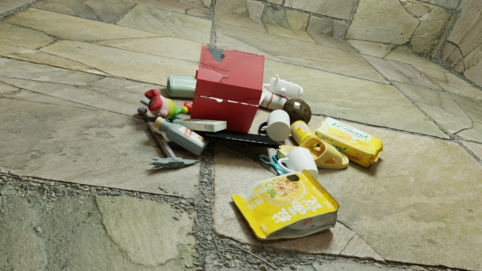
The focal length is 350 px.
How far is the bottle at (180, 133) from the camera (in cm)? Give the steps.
Edges: (155, 120), (204, 149)
Actual span ≈ 16.8 cm
Span in pixels = √((204 − 155)² + (149 − 120)²) = 57 px
Depth = focal length × actual span ÷ span in pixels = 350 × 16.8 ÷ 57 = 103.2 cm
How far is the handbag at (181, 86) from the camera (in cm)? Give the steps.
Edges: (166, 86), (195, 86)
Actual span ≈ 11.2 cm
Span in pixels = 195 − 166 = 29 px
Depth = focal length × actual span ÷ span in pixels = 350 × 11.2 ÷ 29 = 135.2 cm
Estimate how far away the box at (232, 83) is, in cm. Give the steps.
Edges: (240, 51), (227, 129)
Actual span ≈ 25.7 cm
Span in pixels = √((240 − 227)² + (129 − 51)²) = 79 px
Depth = focal length × actual span ÷ span in pixels = 350 × 25.7 ÷ 79 = 113.9 cm
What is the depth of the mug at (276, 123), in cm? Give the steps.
Edges: (277, 109), (277, 142)
Actual span ≈ 11.5 cm
Span in pixels = 142 − 109 = 33 px
Depth = focal length × actual span ÷ span in pixels = 350 × 11.5 ÷ 33 = 122.0 cm
